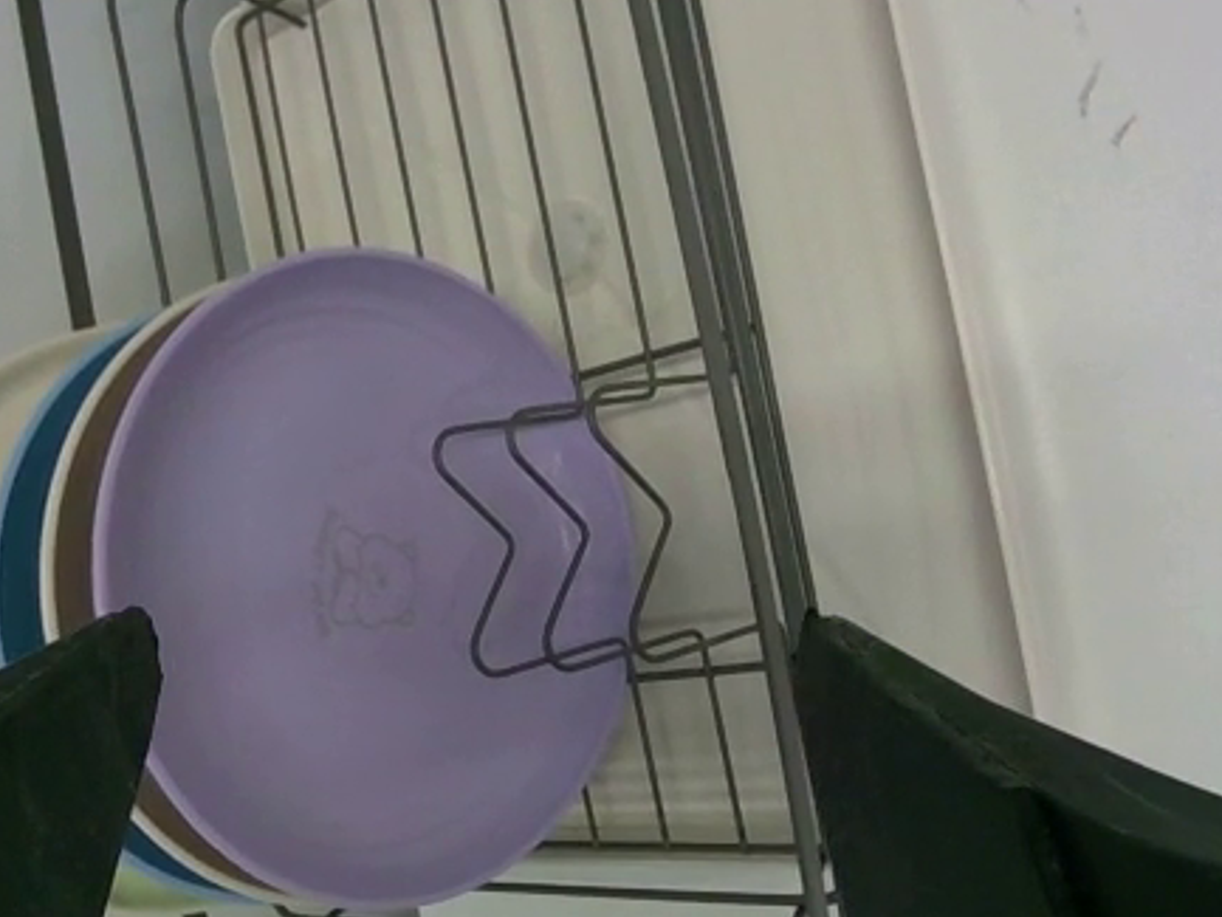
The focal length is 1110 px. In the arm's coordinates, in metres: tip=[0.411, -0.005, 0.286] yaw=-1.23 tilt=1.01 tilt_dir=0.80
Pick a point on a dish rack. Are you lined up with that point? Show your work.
Dish rack: at (464, 77)
Spot straight below the gripper: (959, 547)
Error right in the picture ≈ -0.174 m
Error up in the picture ≈ 0.182 m
Picture right, in the arm's axes = (cos(yaw), sin(yaw)) = (cos(-1.23), sin(-1.23)) = (0.334, -0.942)
Picture up, in the arm's axes = (-sin(yaw), cos(yaw)) = (0.942, 0.334)
Move = error right × picture right + error up × picture up = -0.174 × (0.334, -0.942) + 0.182 × (0.942, 0.334) = (0.113, 0.225) m
Target = tip + move = (0.411, -0.005) + (0.113, 0.225) = (0.524, 0.220) m
Distance to move = √(0.113² + 0.225²) = 0.252 m
Lined up (within 0.02 m)? 0.252 ≥ 0.02, so no
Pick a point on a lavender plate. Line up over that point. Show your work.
Lavender plate: at (294, 543)
Spot straight below the gripper: (959, 547)
Error right in the picture ≈ -0.148 m
Error up in the picture ≈ 0.006 m
Picture right, in the arm's axes = (cos(yaw), sin(yaw)) = (cos(-1.23), sin(-1.23)) = (0.334, -0.942)
Picture up, in the arm's axes = (-sin(yaw), cos(yaw)) = (0.942, 0.334)
Move = error right × picture right + error up × picture up = -0.148 × (0.334, -0.942) + 0.006 × (0.942, 0.334) = (-0.044, 0.141) m
Target = tip + move = (0.411, -0.005) + (-0.044, 0.141) = (0.367, 0.136) m
Distance to move = √((-0.044)² + 0.141²) = 0.148 m
Lined up to begin with (within 0.02 m)? 0.148 ≥ 0.02, so no
